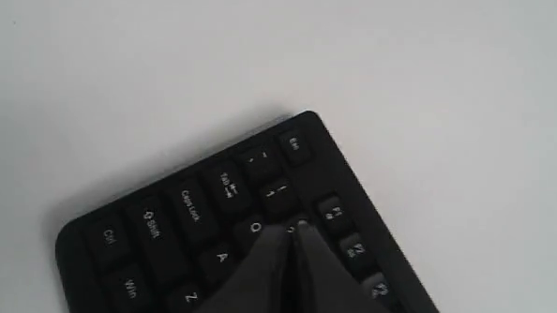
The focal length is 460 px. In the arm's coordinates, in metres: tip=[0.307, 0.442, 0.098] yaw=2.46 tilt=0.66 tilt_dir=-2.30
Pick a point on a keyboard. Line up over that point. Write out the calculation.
Keyboard: pixel (141, 260)
Going straight down, the gripper lands at: (273, 290)
Offset right in the image ≈ -0.058 m
Offset up in the image ≈ 0.012 m
Image right, in the arm's axes = (cos(yaw), sin(yaw)) = (cos(2.46), sin(2.46)) = (-0.777, 0.630)
Image up, in the arm's axes = (-sin(yaw), cos(yaw)) = (-0.630, -0.777)
Move = offset right · image right + offset up · image up = -0.058 · (-0.777, 0.630) + 0.012 · (-0.630, -0.777) = (0.038, -0.046) m
Target = tip + move = (0.307, 0.442) + (0.038, -0.046) = (0.345, 0.396) m
Length of the move = √(0.038² + (-0.046)²) = 0.060 m
Lined up before moving (within 0.02 m)? 0.060 ≥ 0.02, so no
